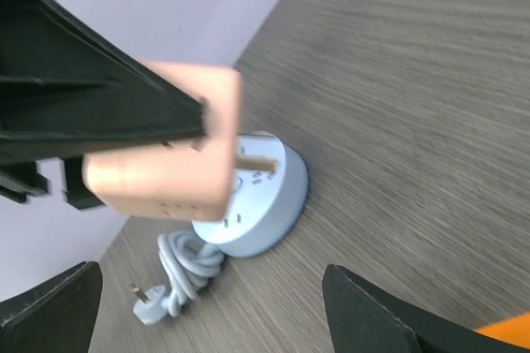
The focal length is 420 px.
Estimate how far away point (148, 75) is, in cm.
15.6
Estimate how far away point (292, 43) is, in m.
0.407
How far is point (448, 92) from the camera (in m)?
0.258
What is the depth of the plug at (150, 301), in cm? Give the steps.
Physical size ≈ 3.4 cm
Endpoints: (150, 288), (150, 324)
Apparent size = 324 - 288 = 36 px
Distance from the camera = focal length · physical size / apparent size = 420 · 3.4 / 36 = 39.7 cm
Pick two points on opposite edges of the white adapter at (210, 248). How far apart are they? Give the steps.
Physical size ≈ 19.3 cm
Endpoints: (149, 323), (293, 150)
Apparent size = √((293 - 149)² + (323 - 150)²) = 225 px
